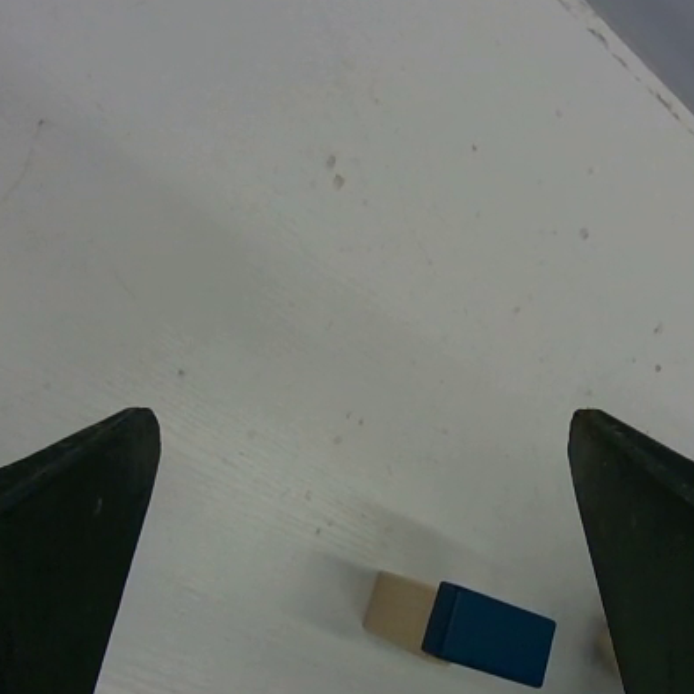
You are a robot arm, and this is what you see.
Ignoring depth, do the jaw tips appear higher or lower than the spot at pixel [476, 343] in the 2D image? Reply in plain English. In the 2D image, the jaw tips appear lower than the spot at pixel [476, 343].
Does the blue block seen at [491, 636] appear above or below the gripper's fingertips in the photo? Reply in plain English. The blue block seen at [491, 636] appears below the gripper's fingertips in the photo.
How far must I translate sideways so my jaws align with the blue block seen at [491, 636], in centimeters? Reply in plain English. Seen from the wrist camera, the blue block seen at [491, 636] is offset from the fingertips by 5.2cm right.
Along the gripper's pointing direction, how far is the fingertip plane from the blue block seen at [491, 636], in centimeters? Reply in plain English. Along the tool axis, the blue block seen at [491, 636] sits beyond the tool tip by 2.5cm.
